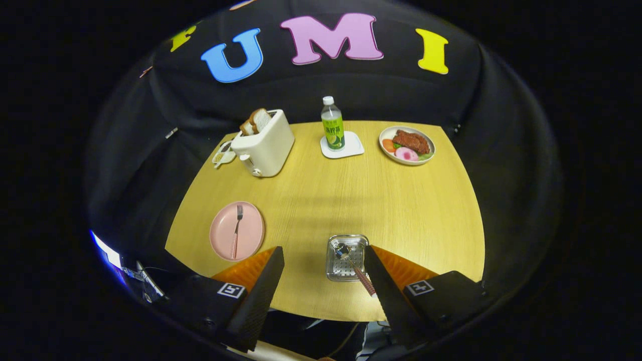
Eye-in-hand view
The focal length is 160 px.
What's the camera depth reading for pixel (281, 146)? 52.4 centimetres
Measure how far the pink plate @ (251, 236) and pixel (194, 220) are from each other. 31.3 centimetres
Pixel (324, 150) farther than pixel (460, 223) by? 23.7 centimetres
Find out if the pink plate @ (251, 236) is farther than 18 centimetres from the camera yep
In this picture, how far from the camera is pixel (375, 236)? 35.5 centimetres
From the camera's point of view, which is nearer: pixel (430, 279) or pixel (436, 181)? pixel (430, 279)
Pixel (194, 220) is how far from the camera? 47.9 centimetres
